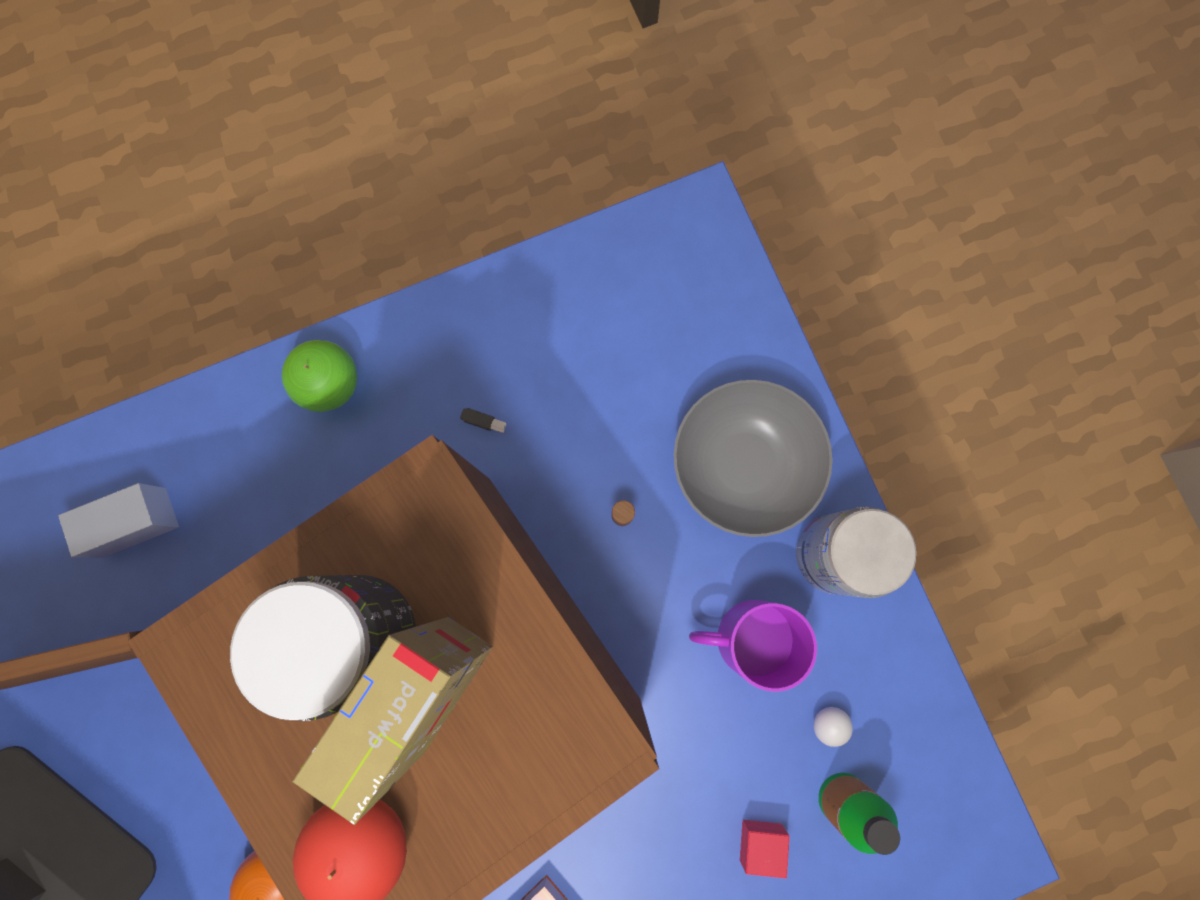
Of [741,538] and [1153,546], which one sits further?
[1153,546]

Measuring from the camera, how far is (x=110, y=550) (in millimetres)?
901

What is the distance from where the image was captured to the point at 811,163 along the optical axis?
194.1 cm

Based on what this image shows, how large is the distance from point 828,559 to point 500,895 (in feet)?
1.619

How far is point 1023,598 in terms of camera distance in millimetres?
1795

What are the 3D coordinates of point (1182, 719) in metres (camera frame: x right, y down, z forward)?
(1.244, 0.575, 1.757)

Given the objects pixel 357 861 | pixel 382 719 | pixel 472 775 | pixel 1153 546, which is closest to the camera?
pixel 382 719

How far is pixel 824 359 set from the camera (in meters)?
1.873

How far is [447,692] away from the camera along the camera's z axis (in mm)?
495

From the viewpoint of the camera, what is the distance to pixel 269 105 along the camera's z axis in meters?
1.967

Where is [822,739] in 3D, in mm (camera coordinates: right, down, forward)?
(233, 303, 862)

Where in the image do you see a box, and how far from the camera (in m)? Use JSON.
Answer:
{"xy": [392, 715], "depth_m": 0.450}

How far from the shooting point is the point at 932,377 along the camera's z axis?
186.6 centimetres

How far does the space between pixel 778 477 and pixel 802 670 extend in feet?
0.709

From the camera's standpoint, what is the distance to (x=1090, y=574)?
1.802 meters

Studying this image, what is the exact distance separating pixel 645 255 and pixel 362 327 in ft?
1.119

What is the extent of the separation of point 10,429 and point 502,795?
5.885ft

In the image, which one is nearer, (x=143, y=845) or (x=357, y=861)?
(x=357, y=861)
